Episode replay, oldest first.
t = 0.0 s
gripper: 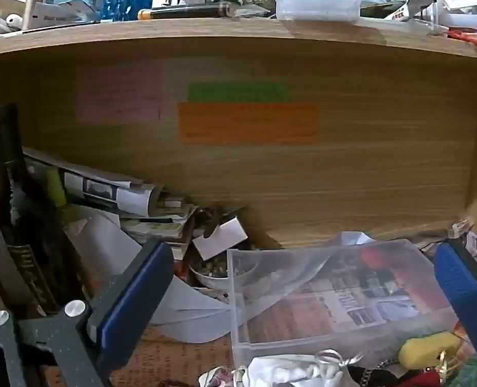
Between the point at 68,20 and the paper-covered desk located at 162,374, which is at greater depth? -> the paper-covered desk located at 162,374
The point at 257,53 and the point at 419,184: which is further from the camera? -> the point at 419,184
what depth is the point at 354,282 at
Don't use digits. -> forty-four centimetres
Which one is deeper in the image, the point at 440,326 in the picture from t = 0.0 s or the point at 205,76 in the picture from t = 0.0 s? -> the point at 205,76 in the picture from t = 0.0 s
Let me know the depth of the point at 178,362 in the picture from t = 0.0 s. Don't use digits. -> thirty-two centimetres
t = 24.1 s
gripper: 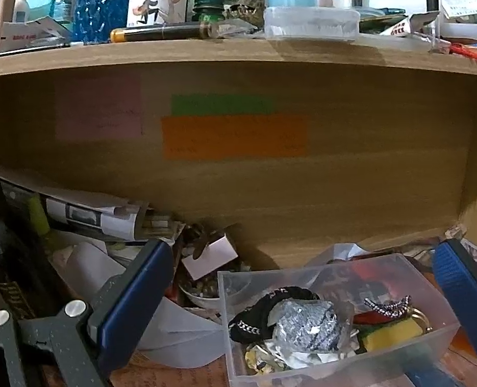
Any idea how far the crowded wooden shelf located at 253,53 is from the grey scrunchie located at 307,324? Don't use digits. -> twenty-four centimetres
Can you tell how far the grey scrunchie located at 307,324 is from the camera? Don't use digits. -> twenty-eight centimetres
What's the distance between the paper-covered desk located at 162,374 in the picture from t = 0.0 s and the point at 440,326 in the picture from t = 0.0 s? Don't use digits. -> thirty-one centimetres
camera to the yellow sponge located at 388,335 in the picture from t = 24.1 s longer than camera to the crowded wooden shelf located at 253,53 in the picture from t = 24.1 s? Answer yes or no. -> yes
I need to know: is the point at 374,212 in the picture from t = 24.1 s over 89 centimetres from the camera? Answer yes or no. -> no
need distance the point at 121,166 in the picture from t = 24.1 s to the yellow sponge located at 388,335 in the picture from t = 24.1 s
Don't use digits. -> forty-one centimetres
